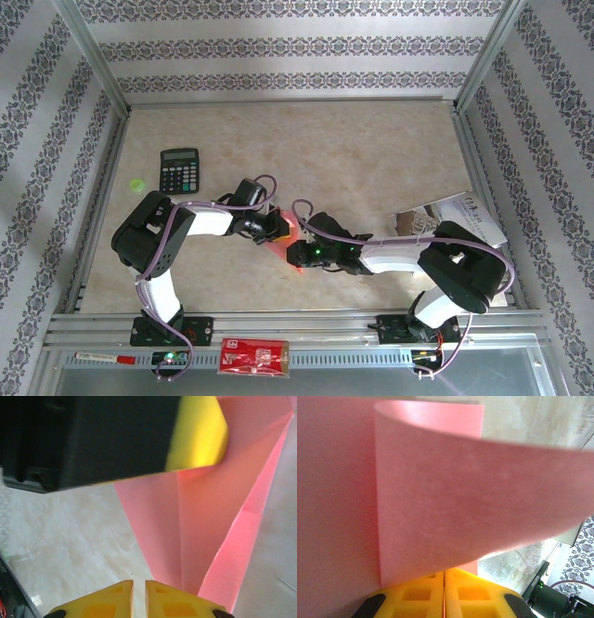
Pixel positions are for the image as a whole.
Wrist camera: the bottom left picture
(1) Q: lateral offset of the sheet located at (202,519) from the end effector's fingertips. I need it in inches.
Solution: 1.3 inches to the right
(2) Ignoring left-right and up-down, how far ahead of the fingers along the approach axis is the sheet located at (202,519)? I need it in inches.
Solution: ~0.8 inches
